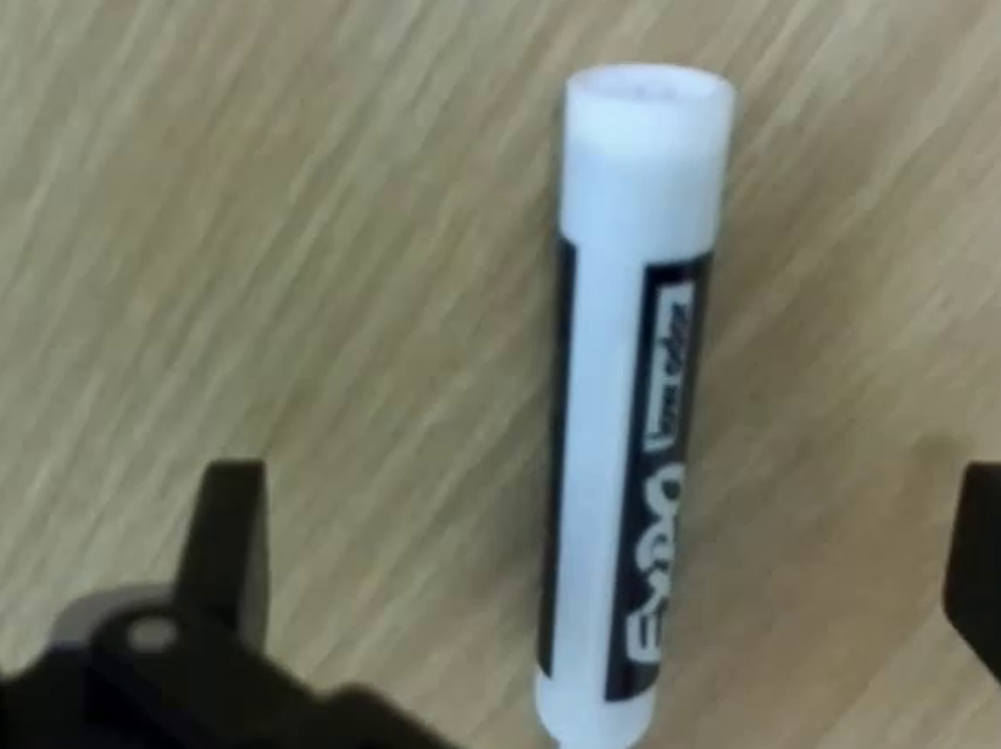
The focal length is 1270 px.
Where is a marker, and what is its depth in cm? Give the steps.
Position in the image: (644, 108)
Endpoints: (554, 423), (688, 440)
Size in the image = sqrt((688 - 554)^2 + (440 - 423)^2) = 135 px
Physical size ≈ 1.6 cm
Distance = focal length * physical size / size in the image = 1270 * 1.6 / 135 = 15.1 cm
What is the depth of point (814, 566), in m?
0.181
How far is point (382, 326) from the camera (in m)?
0.164
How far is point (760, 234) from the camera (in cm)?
15.9
